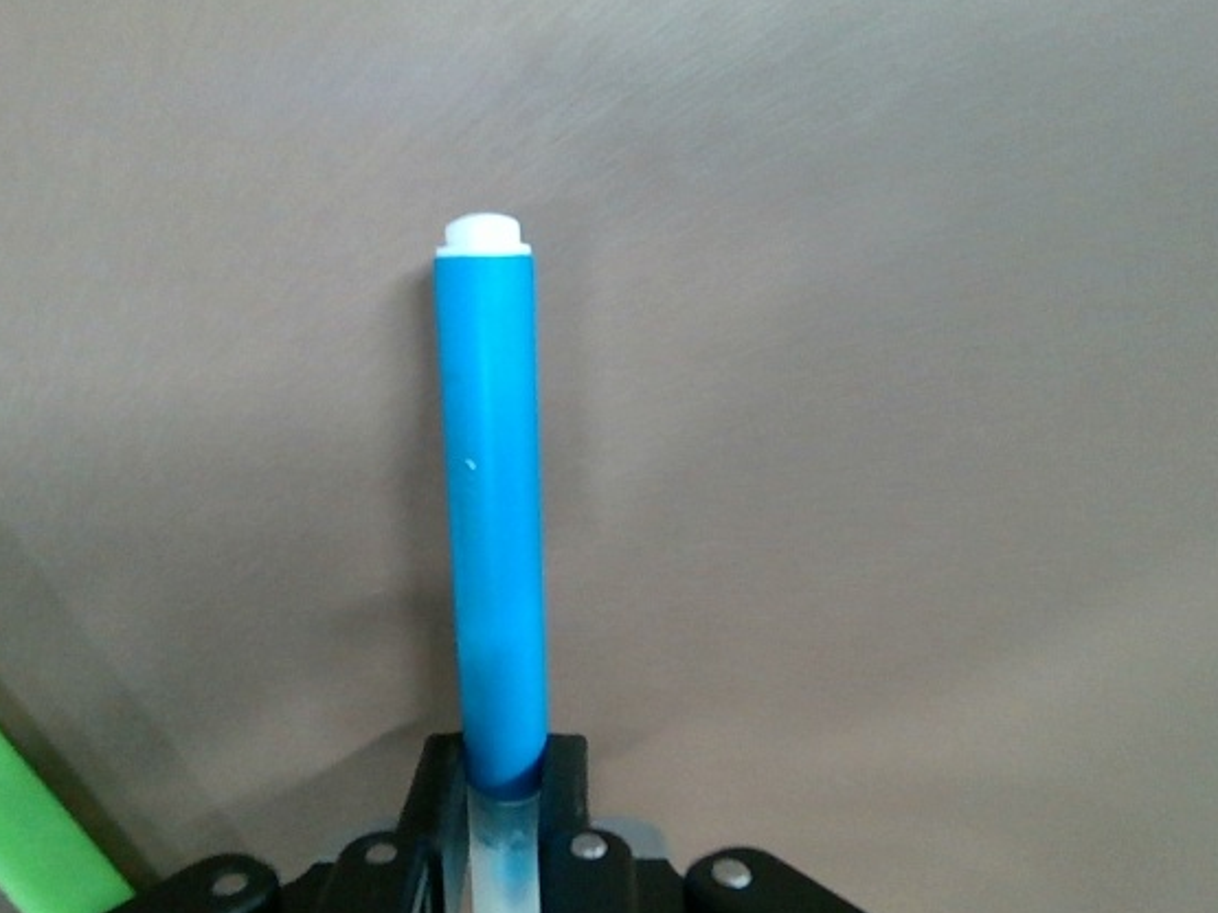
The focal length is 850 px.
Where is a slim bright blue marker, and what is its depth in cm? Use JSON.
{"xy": [483, 271], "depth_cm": 12.6}
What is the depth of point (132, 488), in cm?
15.3
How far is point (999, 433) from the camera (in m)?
0.181
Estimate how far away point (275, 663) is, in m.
0.165
